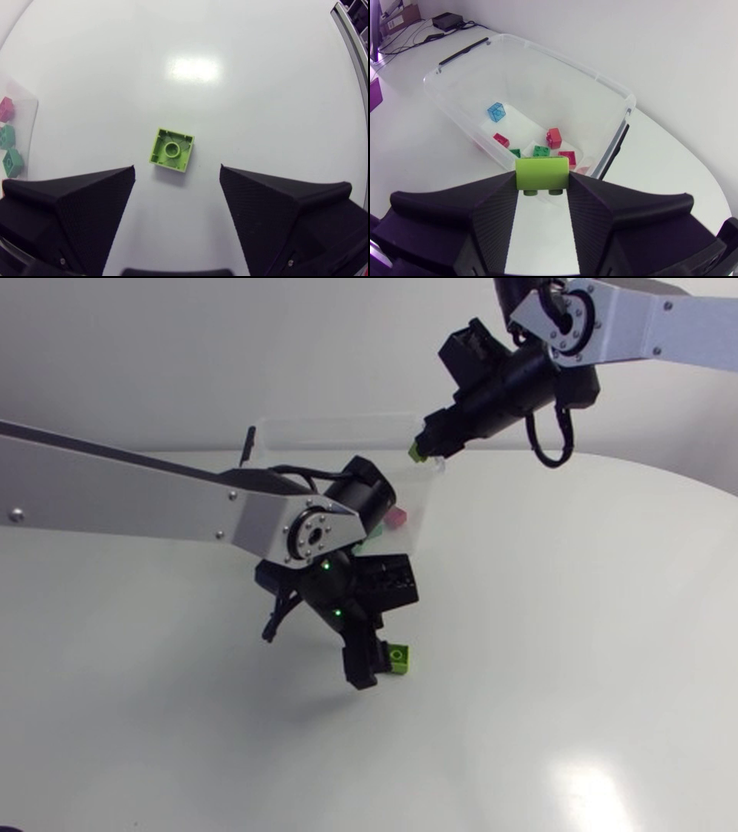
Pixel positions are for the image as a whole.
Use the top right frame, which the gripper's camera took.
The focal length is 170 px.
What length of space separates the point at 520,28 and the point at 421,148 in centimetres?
54.8

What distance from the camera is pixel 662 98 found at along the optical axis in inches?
16.19

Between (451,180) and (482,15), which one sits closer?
(451,180)

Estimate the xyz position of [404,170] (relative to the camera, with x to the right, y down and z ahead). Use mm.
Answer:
(-342, 82, 287)

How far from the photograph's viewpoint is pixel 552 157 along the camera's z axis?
0.348 ft

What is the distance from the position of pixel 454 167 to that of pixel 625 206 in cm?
35.5

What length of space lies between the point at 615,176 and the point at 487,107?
12.61 inches

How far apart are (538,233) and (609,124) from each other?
224 millimetres

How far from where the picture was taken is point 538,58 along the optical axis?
0.284m

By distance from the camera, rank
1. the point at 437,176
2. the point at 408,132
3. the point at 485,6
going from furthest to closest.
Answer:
the point at 485,6, the point at 408,132, the point at 437,176

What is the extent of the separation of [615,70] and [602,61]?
4.9cm

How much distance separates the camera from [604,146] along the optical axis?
194 millimetres

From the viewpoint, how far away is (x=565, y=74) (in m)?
0.274

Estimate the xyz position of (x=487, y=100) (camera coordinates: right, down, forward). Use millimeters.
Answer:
(-147, -81, 357)

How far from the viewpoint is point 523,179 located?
0.329 ft

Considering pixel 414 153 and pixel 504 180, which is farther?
pixel 414 153

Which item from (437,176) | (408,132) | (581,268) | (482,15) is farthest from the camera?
(482,15)

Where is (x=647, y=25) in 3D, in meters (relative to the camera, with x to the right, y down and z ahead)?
(0.227, -0.264, 0.307)

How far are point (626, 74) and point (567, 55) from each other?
20.8cm

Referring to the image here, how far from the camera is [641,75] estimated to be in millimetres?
413

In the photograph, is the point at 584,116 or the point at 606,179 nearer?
the point at 584,116

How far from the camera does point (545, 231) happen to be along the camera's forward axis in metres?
0.278

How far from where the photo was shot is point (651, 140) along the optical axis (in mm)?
415
